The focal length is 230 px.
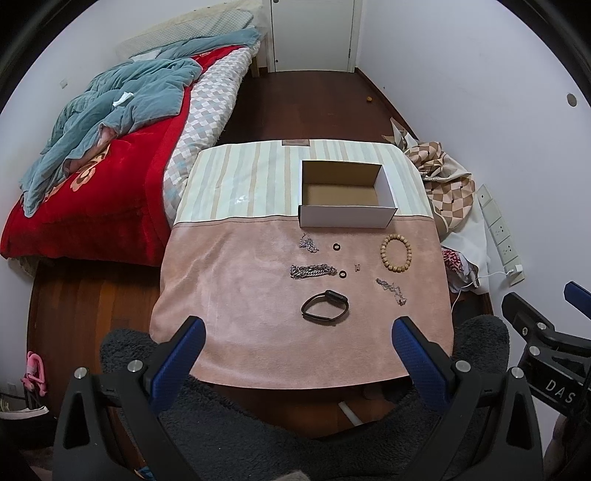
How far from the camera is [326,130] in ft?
4.258

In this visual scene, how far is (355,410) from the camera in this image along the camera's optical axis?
2.042 ft

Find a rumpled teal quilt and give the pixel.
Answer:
(122,100)

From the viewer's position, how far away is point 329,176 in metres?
0.467

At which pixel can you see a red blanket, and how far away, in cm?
[122, 207], 46.7 cm

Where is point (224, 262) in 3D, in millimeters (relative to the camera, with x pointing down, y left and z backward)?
(20, 137, -407)

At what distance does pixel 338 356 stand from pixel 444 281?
0.864 feet

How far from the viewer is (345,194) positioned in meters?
0.477

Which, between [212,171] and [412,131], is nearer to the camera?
[212,171]

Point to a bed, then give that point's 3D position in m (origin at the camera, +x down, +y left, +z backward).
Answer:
(111, 178), at (-0.208, 0.528, -0.454)

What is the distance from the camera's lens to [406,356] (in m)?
0.091

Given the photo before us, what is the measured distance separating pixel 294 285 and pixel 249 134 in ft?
4.061

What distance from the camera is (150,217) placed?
494 mm

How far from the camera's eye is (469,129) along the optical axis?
70.0cm

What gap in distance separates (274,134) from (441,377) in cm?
144.9

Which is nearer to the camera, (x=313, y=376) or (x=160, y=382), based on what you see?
(x=160, y=382)

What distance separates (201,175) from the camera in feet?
1.680

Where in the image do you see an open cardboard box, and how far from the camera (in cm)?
(345, 222), 42.4 cm

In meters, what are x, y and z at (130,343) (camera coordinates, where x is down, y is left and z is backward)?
(0.153, 0.278, -0.277)

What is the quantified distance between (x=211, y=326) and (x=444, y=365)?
1.186 ft

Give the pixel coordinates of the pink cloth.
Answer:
(229, 296)

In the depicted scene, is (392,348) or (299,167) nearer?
(392,348)
